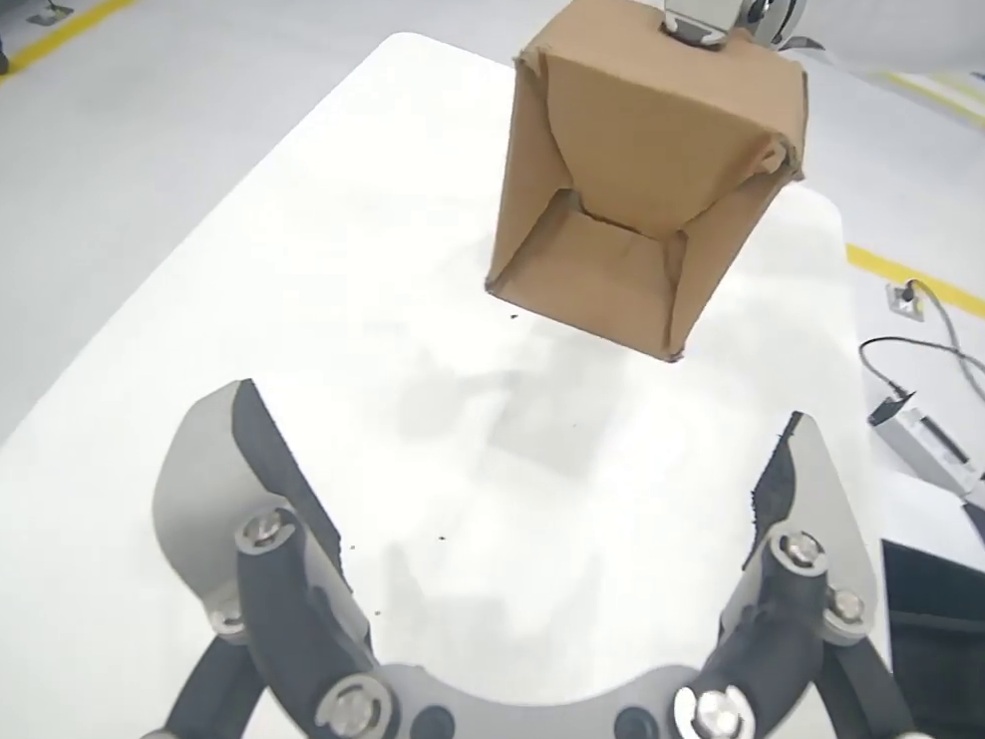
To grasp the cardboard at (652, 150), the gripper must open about 2.9 inches.
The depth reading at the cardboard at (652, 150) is 4.9 inches.
